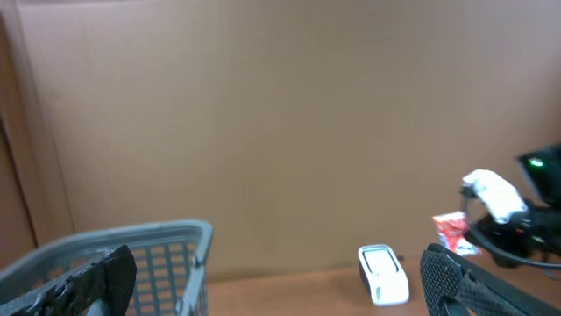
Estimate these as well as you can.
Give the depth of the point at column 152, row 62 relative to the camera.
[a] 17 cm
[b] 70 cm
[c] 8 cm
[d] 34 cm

b

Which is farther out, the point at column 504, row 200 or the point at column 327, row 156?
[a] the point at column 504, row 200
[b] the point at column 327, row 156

b

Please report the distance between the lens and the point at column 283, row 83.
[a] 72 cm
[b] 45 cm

a

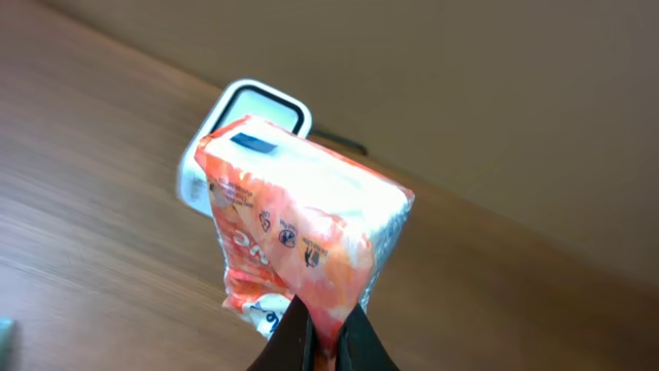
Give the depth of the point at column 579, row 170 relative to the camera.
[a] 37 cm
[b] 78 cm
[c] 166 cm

a

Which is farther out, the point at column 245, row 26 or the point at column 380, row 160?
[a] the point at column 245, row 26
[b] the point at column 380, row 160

b

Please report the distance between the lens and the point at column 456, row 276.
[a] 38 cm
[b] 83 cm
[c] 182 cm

a

